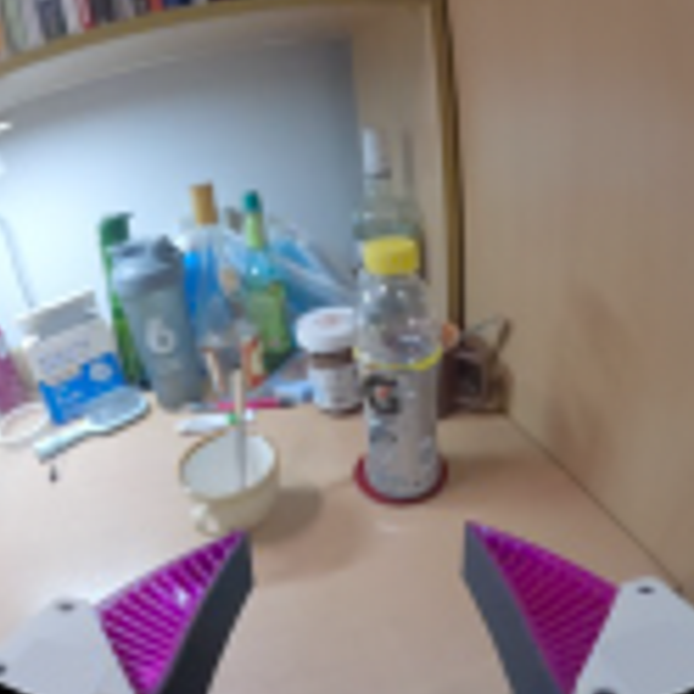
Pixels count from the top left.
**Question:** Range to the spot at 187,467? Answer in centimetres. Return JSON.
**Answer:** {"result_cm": 42.5}

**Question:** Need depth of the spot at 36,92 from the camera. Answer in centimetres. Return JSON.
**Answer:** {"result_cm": 49.7}

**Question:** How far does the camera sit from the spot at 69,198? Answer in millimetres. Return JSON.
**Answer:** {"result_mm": 717}

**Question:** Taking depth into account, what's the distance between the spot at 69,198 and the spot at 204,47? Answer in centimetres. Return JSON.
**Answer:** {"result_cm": 35.2}

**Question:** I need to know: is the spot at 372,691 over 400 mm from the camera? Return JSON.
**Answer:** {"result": false}

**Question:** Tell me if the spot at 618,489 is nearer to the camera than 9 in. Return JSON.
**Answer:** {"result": false}

